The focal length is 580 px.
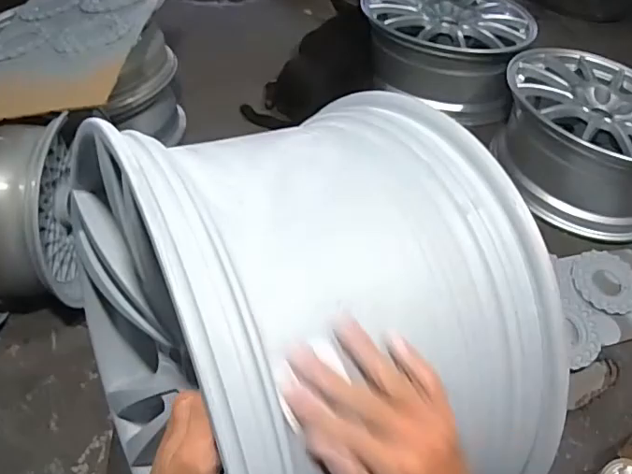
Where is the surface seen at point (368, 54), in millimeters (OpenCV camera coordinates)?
(153, -551, 1664)

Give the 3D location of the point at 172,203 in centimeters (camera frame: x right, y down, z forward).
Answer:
(-9.4, -2.4, 37.1)

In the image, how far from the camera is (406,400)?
14.21 inches

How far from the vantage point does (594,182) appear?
1.224 m

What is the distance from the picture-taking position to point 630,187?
4.150 feet

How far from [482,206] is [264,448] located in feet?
0.884

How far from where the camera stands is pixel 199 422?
31.9 centimetres

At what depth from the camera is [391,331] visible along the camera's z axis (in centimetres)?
40.6

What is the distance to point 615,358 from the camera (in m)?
1.027

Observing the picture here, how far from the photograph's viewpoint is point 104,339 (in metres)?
0.731

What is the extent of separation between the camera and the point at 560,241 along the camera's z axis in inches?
47.39

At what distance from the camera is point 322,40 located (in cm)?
172.8

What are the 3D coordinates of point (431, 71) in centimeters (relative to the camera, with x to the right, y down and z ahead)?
(29.7, -44.4, 145.5)
